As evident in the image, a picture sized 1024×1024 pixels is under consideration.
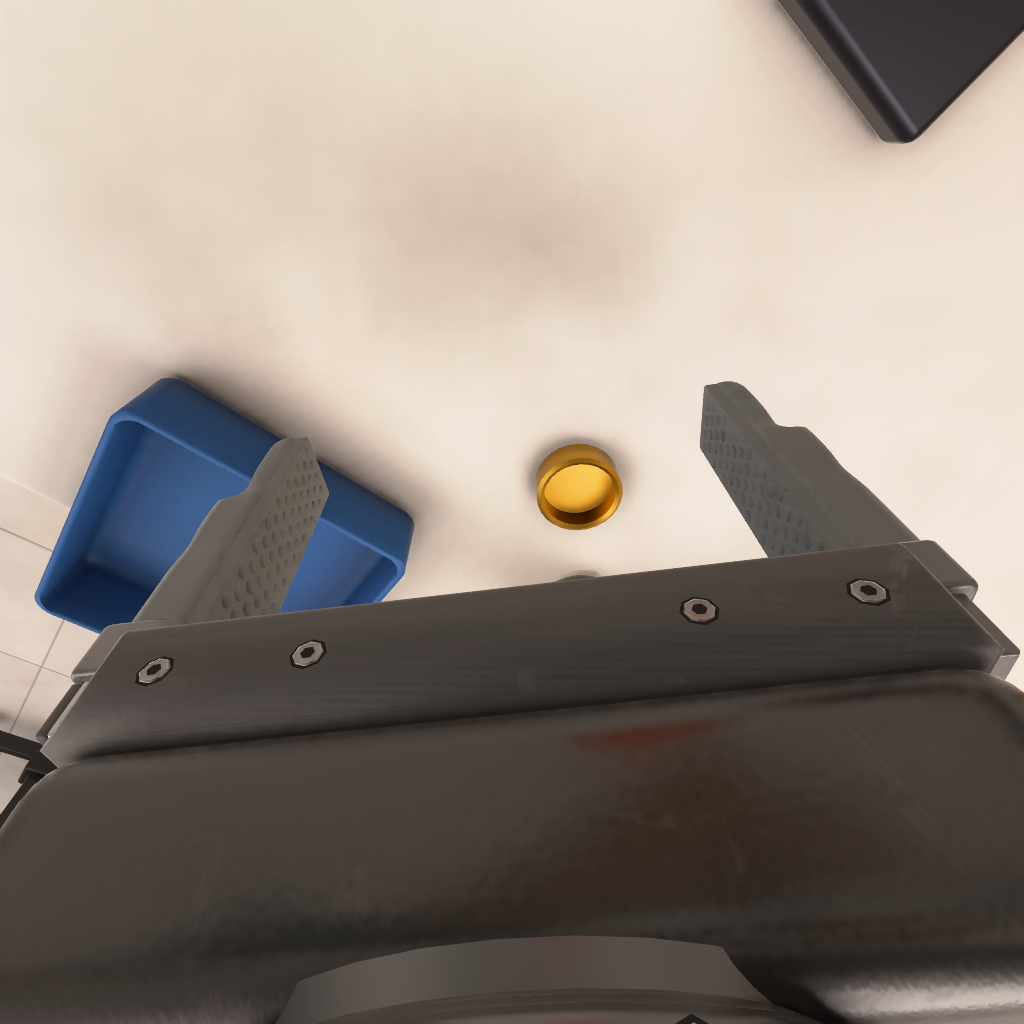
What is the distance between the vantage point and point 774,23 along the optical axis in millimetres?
161

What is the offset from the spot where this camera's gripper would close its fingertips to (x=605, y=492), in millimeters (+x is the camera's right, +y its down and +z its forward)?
(42, 12, 84)

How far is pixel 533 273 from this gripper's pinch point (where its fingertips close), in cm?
7.3

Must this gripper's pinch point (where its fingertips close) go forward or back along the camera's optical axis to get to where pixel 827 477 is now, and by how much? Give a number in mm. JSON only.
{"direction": "back", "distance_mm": 51}

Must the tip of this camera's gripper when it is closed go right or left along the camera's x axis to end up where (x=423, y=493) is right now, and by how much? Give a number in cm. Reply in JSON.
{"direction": "left", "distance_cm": 3.8}

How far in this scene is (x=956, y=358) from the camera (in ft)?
0.715

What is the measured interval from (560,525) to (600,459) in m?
0.034

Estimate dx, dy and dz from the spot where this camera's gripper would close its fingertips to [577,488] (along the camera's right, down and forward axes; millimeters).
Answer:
(30, 10, 82)

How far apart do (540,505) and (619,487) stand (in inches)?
1.32

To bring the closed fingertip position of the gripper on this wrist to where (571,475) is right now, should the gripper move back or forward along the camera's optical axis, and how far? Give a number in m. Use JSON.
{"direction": "forward", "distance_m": 0.078}

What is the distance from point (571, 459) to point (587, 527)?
0.034 meters

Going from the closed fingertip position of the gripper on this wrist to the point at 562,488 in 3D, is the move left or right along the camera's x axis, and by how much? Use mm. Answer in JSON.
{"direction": "right", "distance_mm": 23}

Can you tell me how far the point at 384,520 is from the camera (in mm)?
235

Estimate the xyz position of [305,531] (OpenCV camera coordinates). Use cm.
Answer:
(-5.5, 0.5, 15.0)

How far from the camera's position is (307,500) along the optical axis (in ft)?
0.504

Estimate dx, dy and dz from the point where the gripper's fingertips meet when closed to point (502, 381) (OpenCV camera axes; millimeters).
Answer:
(-2, -31, 57)

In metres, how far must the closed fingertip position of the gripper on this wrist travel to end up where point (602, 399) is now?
0.077

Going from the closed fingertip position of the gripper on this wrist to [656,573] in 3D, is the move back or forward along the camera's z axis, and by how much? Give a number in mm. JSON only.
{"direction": "back", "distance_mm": 85}

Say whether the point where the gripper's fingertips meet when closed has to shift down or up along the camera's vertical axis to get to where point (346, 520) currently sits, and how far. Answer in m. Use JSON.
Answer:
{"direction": "down", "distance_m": 0.024}

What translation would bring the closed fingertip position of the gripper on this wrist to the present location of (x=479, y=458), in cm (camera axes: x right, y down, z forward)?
(-1.2, -0.2, 7.6)
